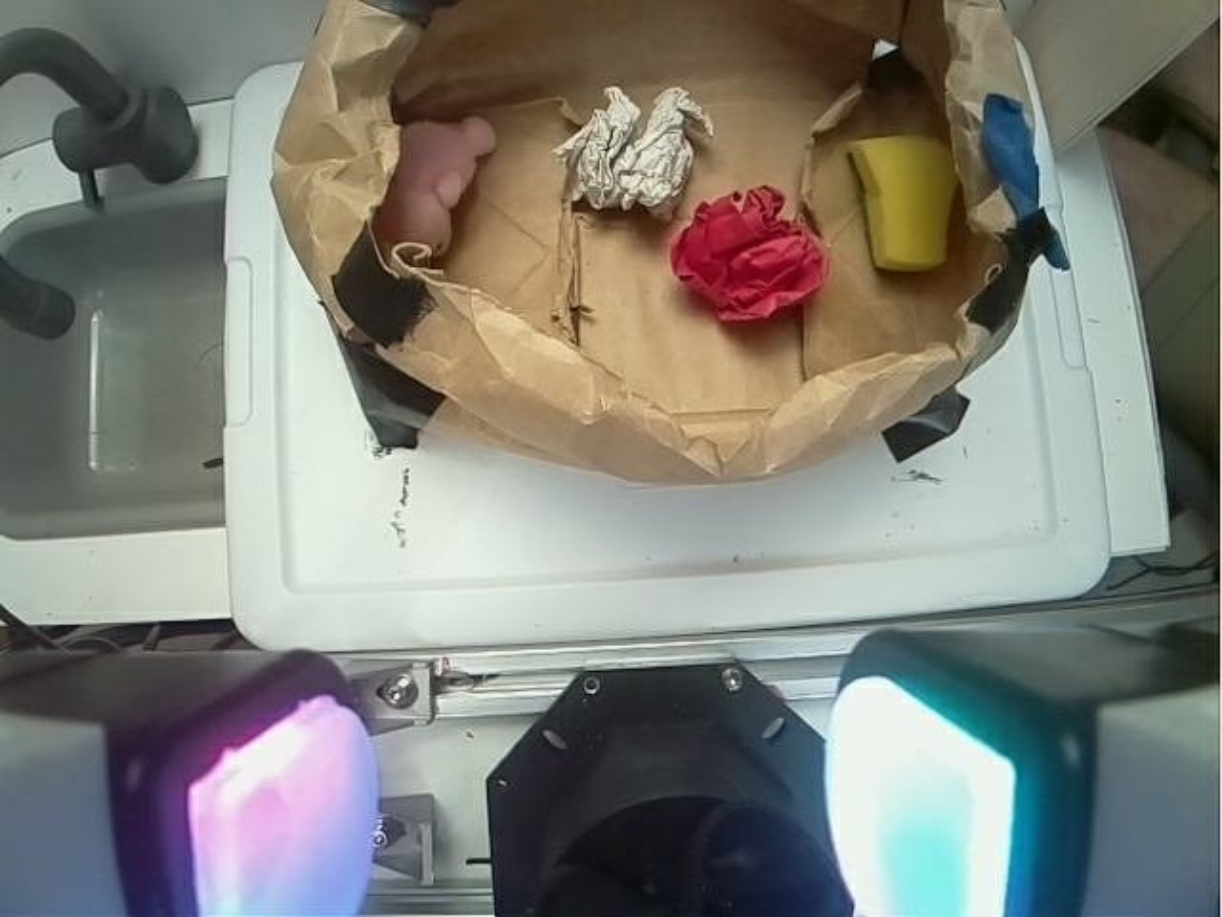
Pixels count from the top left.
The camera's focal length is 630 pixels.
Q: Let's figure out how wide the red paper wad is. Use a full sentence.
A: The width of the red paper wad is 1.8in.
Q: For this image, determine the depth of the red paper wad. Use a full sentence.
A: The red paper wad is at a depth of 9.8in.
Q: Estimate the distance that separates the white paper at [634, 151] and the sink at [115, 365]. Tell me briefly.
A: Straight-line distance, the white paper to the sink: 13.4in.
